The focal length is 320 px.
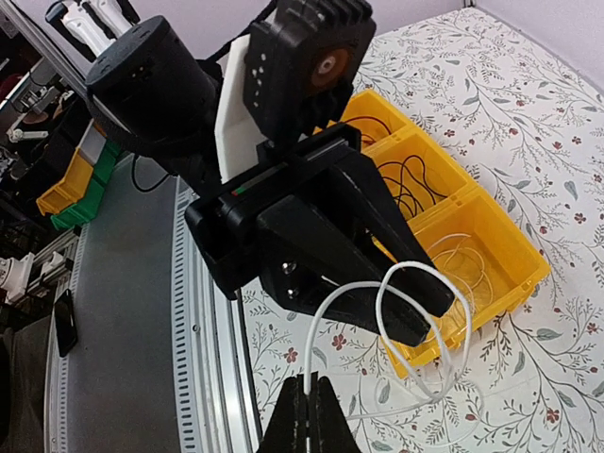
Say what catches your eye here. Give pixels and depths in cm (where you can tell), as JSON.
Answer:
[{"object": "white cable", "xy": [411, 265]}, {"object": "yellow bin", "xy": [492, 292], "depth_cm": 31.5}, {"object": "slotted aluminium rail", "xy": [203, 311], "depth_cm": 45.7}]

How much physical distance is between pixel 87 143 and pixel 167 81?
781mm

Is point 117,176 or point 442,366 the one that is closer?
point 442,366

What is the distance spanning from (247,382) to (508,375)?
311 mm

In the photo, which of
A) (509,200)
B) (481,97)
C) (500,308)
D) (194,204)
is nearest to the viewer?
(194,204)

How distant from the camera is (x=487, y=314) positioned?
0.245m

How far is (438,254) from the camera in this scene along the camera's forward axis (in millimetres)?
362

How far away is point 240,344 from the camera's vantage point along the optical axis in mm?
408

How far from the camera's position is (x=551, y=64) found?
44.1 centimetres

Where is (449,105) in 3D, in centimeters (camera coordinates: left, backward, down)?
(-24.9, -48.4, -20.3)

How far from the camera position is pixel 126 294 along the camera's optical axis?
54.5 cm

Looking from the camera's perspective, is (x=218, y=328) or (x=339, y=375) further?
(x=218, y=328)

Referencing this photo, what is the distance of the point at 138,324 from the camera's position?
0.498 meters

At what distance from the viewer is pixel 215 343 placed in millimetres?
427

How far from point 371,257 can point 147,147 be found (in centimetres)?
13.6

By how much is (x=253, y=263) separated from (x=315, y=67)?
0.101m

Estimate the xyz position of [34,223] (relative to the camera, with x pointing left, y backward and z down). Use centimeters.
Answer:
(285.5, -259.4, -1.2)

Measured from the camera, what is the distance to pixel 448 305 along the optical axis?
121 millimetres
